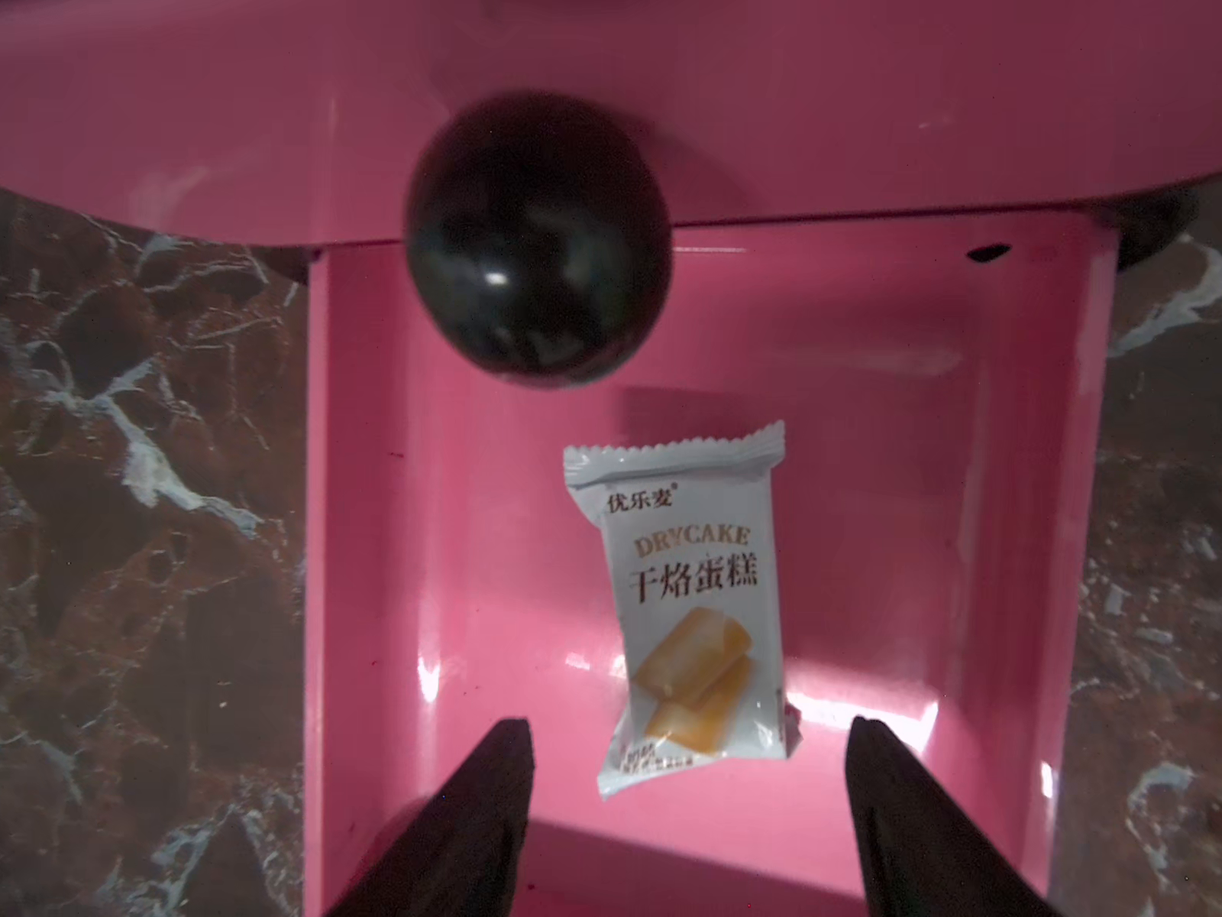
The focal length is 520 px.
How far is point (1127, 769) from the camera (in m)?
0.13
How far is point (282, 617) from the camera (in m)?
0.18
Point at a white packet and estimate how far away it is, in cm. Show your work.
Location: (676, 501)
Opposite edges: (673, 443), (707, 763)
Size in pixels = √((707 - 673)² + (763 - 443)²) = 322 px
Actual size ≈ 7.3 cm
Depth = focal length × actual size / size in pixels = 520 × 7.3 / 322 = 11.8 cm
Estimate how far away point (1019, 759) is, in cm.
11.3
